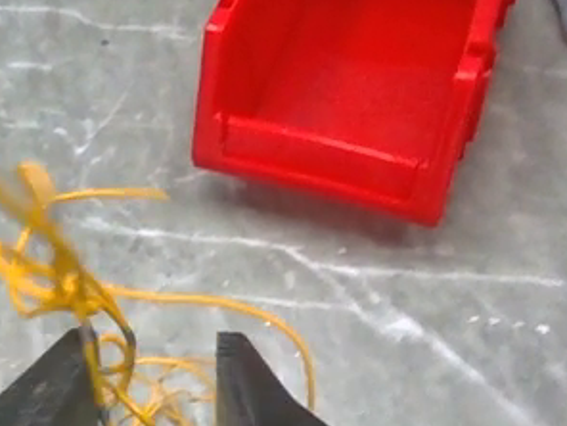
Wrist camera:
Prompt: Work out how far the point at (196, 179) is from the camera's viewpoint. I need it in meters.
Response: 0.431

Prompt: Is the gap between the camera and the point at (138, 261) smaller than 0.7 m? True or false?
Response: True

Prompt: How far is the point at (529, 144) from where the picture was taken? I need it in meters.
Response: 0.430

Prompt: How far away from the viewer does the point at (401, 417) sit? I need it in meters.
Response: 0.360

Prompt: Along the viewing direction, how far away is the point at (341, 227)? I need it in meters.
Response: 0.411

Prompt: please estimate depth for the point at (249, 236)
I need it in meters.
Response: 0.411

